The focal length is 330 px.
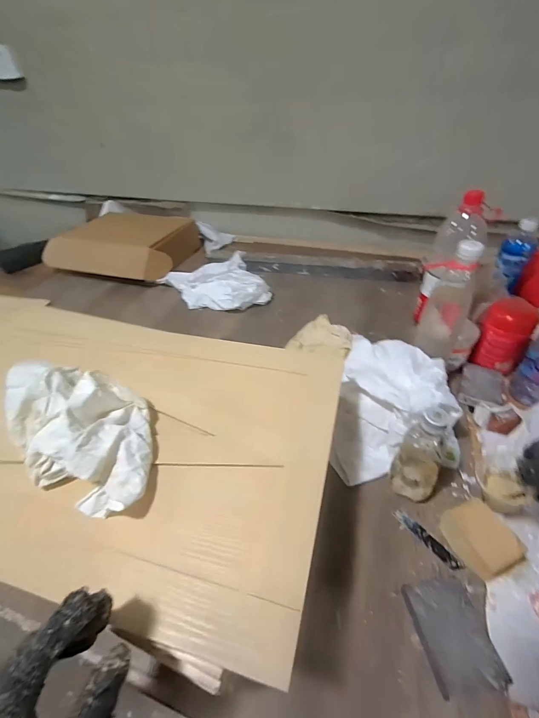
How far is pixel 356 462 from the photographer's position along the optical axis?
545 mm

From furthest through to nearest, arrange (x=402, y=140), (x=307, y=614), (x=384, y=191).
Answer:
(x=384, y=191) > (x=402, y=140) > (x=307, y=614)

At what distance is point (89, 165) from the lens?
1781mm

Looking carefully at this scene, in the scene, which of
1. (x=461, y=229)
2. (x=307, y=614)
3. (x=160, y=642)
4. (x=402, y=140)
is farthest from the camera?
(x=402, y=140)

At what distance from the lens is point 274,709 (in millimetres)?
348

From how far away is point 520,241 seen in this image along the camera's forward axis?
0.737m

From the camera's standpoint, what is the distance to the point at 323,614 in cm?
39.8

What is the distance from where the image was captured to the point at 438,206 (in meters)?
1.051

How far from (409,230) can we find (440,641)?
1108 millimetres

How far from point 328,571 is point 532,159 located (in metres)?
1.074

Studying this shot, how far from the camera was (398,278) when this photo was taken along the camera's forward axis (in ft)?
3.069

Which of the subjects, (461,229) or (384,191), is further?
(384,191)

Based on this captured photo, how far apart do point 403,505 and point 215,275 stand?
0.709 meters

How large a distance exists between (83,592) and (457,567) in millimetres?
436

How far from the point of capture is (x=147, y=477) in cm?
37.3

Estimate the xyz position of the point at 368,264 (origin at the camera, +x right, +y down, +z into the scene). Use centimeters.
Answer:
(29.1, -27.6, 97.9)

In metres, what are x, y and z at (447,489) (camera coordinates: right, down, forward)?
(0.274, 0.202, 0.516)

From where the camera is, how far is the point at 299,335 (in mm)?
787

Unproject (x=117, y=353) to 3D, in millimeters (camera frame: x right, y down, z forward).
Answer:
(-280, -11, 615)

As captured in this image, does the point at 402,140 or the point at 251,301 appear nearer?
the point at 251,301

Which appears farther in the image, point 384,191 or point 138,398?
point 384,191

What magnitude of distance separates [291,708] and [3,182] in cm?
218.3

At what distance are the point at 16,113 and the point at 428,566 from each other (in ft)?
7.339
